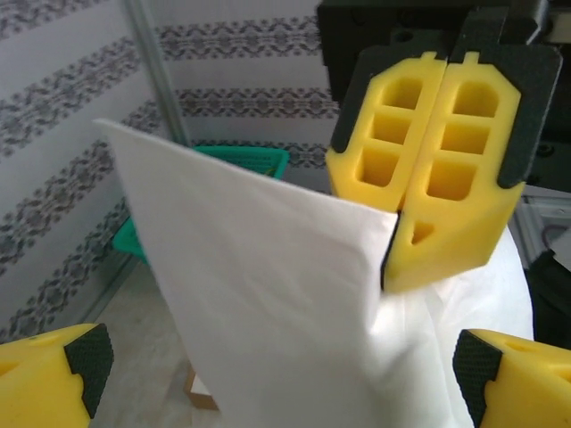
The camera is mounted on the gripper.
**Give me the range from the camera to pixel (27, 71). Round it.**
about 53 centimeters

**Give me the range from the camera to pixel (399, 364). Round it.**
about 10 centimeters

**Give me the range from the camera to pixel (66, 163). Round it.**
about 61 centimeters

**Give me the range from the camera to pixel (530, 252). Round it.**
about 63 centimeters

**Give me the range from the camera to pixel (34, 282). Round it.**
about 57 centimeters

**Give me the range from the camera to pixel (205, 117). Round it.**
about 85 centimeters

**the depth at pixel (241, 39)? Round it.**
about 70 centimeters

